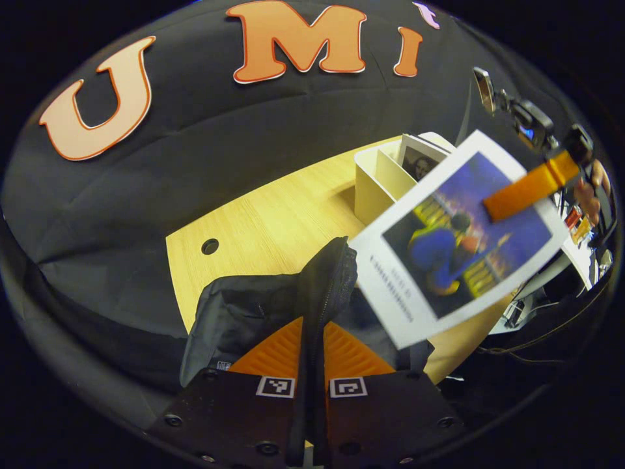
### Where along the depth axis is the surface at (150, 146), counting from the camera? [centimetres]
32.8 cm

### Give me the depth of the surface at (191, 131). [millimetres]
372 mm

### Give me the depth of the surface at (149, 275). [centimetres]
54.8 cm

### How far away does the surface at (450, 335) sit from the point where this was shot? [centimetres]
34.8 cm

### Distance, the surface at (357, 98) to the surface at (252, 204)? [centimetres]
53.0 cm

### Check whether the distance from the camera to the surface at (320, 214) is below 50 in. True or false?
True

